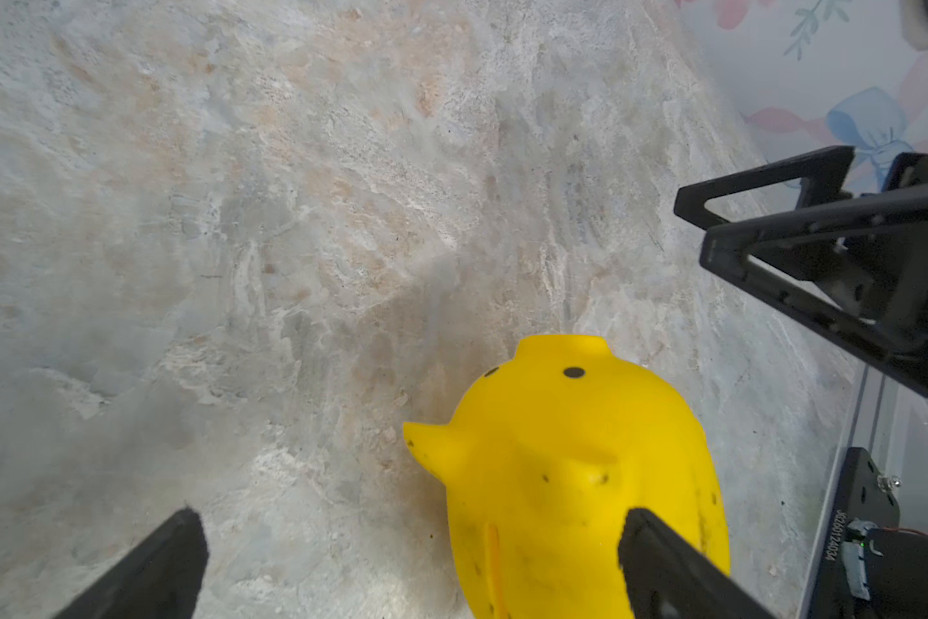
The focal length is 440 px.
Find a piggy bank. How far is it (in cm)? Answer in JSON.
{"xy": [570, 440], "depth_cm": 13.3}
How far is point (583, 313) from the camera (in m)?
0.281
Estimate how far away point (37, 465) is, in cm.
14.3
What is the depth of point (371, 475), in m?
0.193
